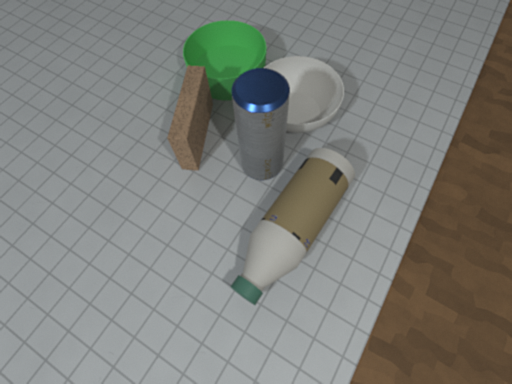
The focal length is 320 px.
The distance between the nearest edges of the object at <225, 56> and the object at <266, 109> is 8 cm.
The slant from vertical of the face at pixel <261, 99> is 90 deg.
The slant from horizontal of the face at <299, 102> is 0 deg.
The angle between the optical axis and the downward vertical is 26 deg.
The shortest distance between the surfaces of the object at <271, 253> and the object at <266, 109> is 2 cm.
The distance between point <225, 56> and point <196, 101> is 15 cm.
